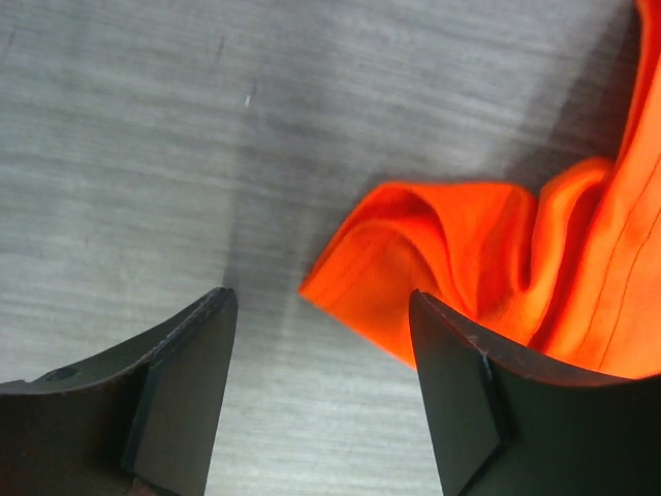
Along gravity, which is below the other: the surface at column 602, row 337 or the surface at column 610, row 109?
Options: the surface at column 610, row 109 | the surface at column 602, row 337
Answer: the surface at column 610, row 109
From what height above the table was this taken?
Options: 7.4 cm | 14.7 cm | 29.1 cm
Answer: 14.7 cm
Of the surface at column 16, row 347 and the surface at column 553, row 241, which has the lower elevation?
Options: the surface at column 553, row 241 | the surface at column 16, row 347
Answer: the surface at column 16, row 347
